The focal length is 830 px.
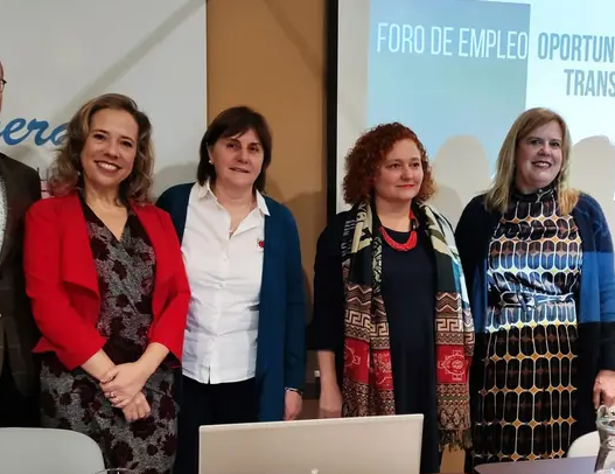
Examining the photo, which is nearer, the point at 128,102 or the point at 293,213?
the point at 128,102

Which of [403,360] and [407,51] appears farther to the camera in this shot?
[407,51]

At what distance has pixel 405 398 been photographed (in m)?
2.56

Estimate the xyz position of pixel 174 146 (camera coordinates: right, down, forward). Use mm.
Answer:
(-460, -312, 2938)

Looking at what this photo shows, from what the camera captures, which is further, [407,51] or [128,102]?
[407,51]

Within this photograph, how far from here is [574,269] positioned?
8.73 ft

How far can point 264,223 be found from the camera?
2.59 metres

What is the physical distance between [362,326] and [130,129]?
894 mm

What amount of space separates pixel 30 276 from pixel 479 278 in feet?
4.55

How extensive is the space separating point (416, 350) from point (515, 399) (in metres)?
0.38

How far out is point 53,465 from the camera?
1799 millimetres

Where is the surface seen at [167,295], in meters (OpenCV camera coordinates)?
(-0.39, 0.17, 2.34)

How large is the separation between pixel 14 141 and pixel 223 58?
2.49 feet

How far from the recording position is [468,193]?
3194mm

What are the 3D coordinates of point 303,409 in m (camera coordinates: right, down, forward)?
(-0.01, 0.64, 3.03)

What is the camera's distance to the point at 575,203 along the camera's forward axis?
2.72 meters

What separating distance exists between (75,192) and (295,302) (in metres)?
0.75

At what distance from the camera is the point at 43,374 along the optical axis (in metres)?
2.25

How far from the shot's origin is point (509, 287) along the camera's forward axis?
104 inches

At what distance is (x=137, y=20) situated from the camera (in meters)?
2.89

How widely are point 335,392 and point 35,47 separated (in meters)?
1.50
